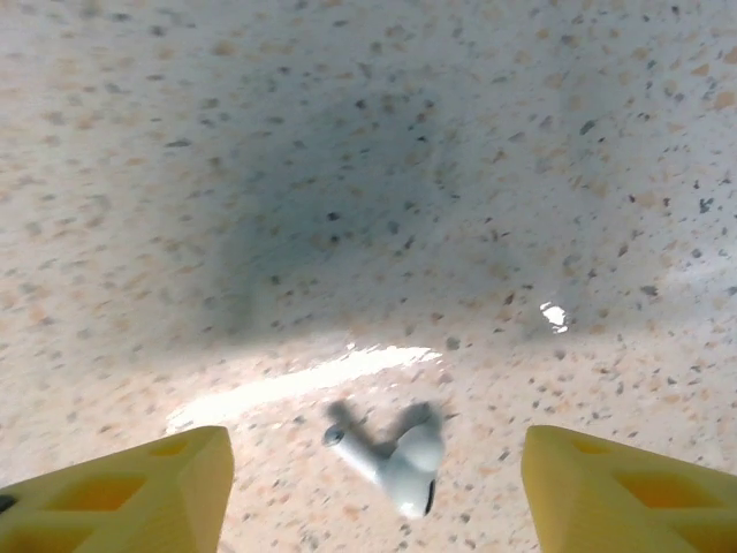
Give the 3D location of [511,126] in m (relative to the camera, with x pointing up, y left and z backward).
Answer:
(0.034, -0.031, -0.099)

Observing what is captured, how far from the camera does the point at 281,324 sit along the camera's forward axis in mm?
114

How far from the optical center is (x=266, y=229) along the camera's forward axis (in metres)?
0.107

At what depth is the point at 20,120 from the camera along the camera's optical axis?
9.9cm

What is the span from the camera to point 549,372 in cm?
11.7

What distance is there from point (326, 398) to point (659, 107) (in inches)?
4.12

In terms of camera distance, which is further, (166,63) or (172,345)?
(172,345)

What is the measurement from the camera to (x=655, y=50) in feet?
0.310

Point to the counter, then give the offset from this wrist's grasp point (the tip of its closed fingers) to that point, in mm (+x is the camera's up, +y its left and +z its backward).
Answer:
(346, 172), offset (59, 7, -10)

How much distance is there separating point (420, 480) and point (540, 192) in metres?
0.082

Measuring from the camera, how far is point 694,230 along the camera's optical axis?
106mm

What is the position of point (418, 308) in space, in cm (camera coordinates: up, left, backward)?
(-0.7, -1.2, -11.2)

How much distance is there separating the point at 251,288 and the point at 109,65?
0.188 feet

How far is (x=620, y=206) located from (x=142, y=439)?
138mm

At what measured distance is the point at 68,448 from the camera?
0.126 m

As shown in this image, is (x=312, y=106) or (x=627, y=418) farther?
(x=627, y=418)

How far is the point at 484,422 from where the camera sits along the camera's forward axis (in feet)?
0.400
